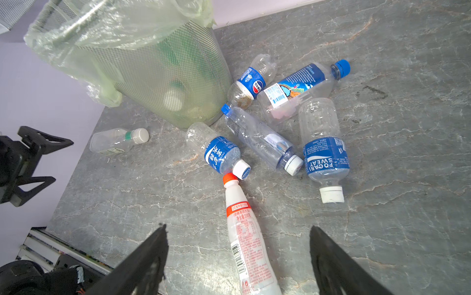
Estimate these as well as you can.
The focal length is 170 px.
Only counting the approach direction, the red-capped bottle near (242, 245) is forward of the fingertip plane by 9.6 cm.
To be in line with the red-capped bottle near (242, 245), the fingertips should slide 0.8 cm to the right.
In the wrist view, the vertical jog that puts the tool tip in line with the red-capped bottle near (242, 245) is 15.6 cm down.
